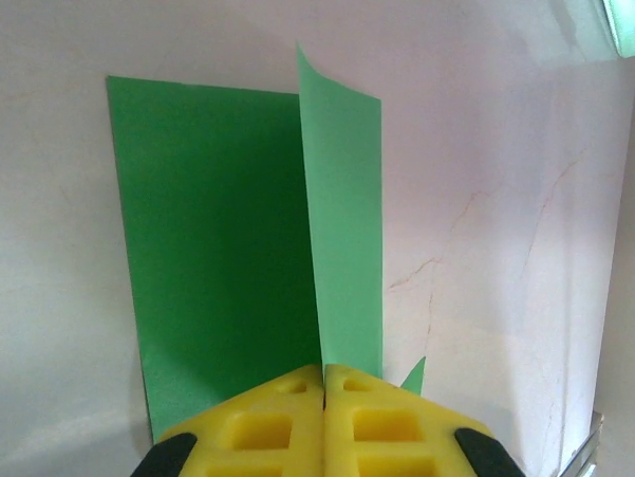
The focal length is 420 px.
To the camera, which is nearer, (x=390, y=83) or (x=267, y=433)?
(x=267, y=433)

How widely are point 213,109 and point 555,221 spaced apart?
31.5cm

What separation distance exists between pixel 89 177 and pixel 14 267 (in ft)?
0.08

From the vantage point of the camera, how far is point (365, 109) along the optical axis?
155 mm

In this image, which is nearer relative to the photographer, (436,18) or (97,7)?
(97,7)

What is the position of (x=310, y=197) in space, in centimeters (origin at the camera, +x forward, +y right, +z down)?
(13.8, -0.2, -1.4)

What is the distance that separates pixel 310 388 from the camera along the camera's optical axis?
8.0 centimetres

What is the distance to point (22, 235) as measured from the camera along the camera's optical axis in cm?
8.5

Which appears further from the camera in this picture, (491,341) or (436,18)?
(491,341)

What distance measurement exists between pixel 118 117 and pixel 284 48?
2.23 inches

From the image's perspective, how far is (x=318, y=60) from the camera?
0.14 m

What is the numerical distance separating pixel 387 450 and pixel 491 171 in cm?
21.3

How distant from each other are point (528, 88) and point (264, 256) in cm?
23.0

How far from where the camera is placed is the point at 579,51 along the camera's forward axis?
1.096 feet

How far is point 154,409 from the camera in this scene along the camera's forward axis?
0.361ft

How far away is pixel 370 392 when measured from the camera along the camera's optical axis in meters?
0.08

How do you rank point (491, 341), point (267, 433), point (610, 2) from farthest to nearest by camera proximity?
point (610, 2) > point (491, 341) > point (267, 433)

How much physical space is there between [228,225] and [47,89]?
0.174 feet

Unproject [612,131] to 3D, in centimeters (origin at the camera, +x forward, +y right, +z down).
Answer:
(44.5, 32.1, -11.6)

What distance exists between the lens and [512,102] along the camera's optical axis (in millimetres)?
250

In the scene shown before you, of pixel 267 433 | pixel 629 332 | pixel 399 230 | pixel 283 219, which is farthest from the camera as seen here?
pixel 629 332

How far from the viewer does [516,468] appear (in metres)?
0.05

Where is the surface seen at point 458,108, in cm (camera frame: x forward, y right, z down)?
(20.4, 7.0, -6.4)
